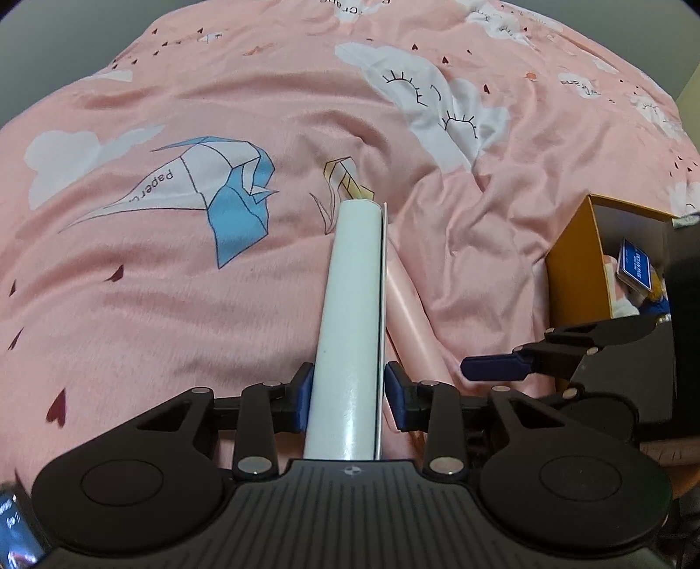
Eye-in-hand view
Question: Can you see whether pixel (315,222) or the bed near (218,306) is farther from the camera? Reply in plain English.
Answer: The farther one is pixel (315,222).

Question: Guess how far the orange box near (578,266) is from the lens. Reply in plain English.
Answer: I'd say 230 mm.

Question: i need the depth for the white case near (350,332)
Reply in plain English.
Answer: Looks like 130 mm.

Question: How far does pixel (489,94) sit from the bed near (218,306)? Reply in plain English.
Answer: roughly 401 mm

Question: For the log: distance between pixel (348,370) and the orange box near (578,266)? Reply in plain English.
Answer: About 227 mm, straight-line.

